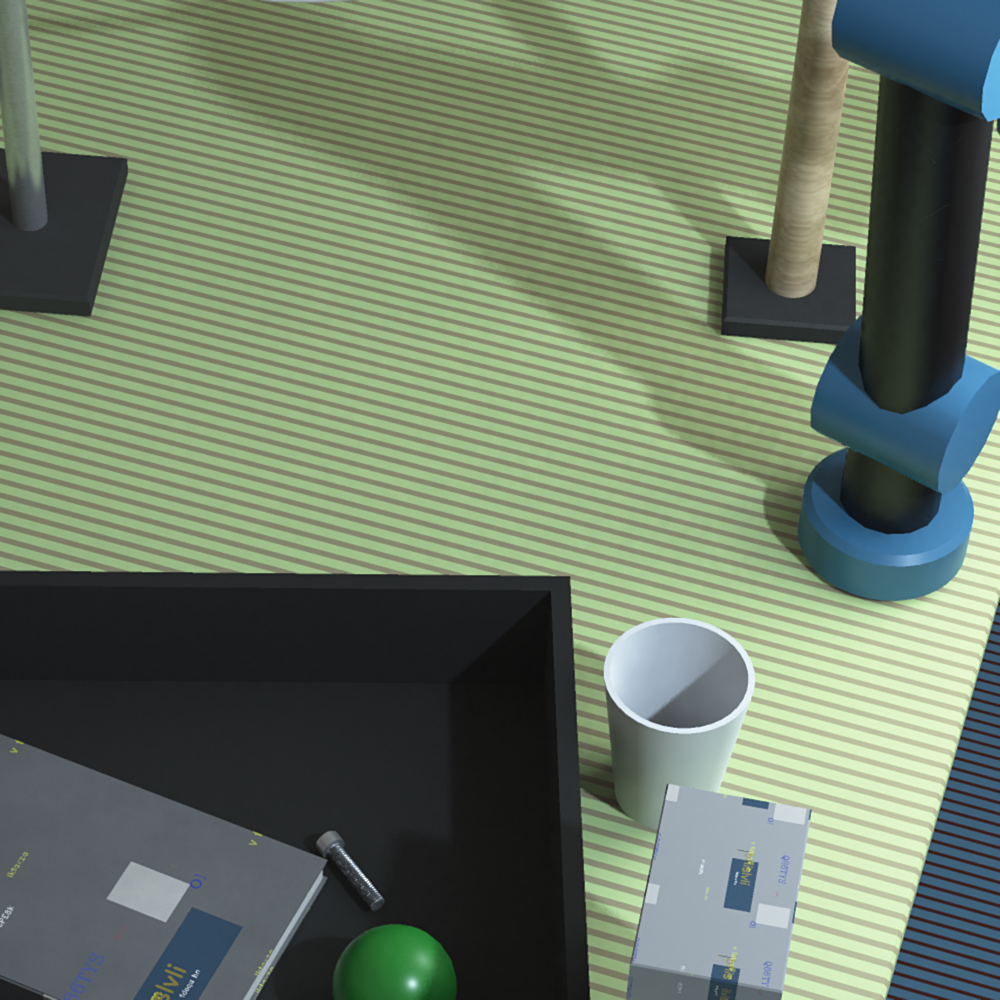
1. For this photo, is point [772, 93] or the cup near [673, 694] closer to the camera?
cup near [673, 694]
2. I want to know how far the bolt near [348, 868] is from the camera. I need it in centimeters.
141
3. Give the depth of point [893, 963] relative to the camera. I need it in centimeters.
140
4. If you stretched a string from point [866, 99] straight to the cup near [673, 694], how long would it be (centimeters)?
55
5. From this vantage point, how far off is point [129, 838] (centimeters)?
141
